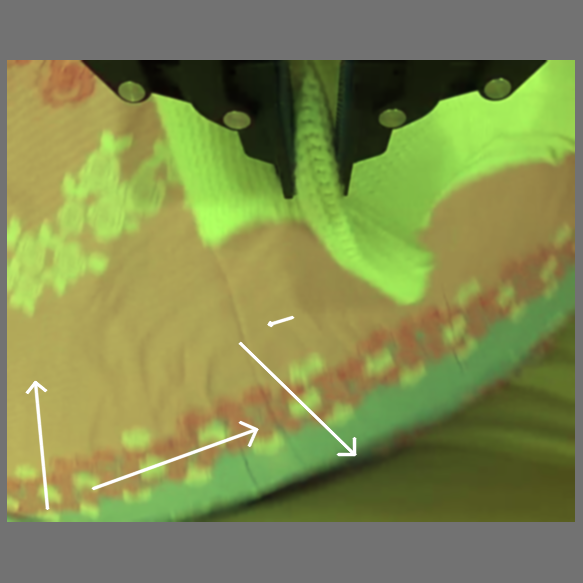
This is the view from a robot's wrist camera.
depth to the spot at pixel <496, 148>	23.7cm
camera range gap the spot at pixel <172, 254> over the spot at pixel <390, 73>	15.2cm
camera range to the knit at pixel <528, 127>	23.2cm
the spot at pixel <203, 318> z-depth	25.2cm
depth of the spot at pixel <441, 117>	19.6cm
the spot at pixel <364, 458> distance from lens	53.4cm
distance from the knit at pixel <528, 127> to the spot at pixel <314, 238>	22.9cm
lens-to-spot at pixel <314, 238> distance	24.3cm
